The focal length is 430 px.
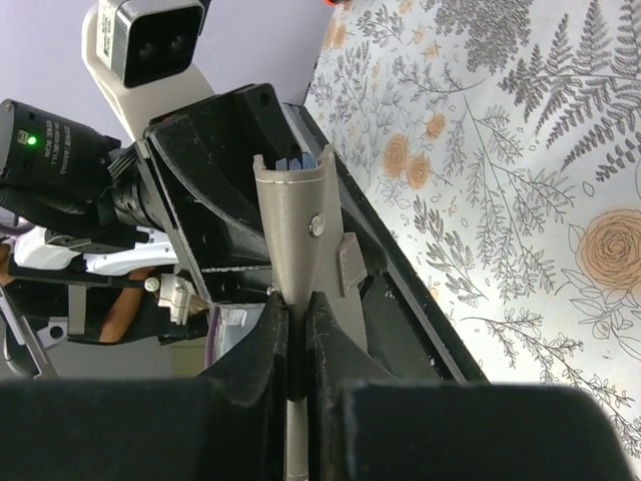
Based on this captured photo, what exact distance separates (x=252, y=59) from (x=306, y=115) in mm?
137

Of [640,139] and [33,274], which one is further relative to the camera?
[33,274]

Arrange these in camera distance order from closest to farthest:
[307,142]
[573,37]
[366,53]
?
[573,37]
[366,53]
[307,142]

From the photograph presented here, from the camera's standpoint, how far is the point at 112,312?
1.358 m

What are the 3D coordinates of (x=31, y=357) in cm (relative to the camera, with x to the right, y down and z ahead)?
(-43.0, 17.4, 61.9)

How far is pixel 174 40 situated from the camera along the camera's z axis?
21.3 cm

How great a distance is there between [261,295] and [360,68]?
33.9cm

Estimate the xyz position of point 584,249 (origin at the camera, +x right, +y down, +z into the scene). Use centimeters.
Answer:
(13.9, 0.5, 23.4)

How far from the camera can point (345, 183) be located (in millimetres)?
483

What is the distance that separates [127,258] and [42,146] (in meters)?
0.273

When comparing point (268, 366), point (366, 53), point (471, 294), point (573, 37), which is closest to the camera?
point (268, 366)

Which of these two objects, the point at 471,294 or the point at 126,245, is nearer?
the point at 471,294

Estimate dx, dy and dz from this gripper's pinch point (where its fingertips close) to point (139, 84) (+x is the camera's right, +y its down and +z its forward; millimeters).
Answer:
(-86, -100, 70)

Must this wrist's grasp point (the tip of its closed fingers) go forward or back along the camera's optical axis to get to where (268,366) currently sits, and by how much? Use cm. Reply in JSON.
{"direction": "back", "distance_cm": 6.8}

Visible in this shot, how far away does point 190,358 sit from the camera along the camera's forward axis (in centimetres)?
228.6

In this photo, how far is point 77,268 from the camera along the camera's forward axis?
0.518 metres

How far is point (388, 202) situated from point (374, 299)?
0.091m

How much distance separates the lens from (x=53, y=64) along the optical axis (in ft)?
1.871

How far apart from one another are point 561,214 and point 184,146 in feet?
0.675

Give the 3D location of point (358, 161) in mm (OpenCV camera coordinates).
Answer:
(39, -83, 463)

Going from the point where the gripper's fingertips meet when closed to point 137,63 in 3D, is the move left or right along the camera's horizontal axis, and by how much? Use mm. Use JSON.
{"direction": "left", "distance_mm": 81}

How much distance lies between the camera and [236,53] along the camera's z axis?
638 millimetres

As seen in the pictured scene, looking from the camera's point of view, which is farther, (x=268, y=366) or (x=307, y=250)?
(x=307, y=250)

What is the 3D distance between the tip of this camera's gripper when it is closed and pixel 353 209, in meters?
0.318

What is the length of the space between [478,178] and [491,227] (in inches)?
1.49

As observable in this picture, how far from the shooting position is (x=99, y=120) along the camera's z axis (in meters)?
0.637

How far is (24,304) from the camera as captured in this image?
0.764 metres
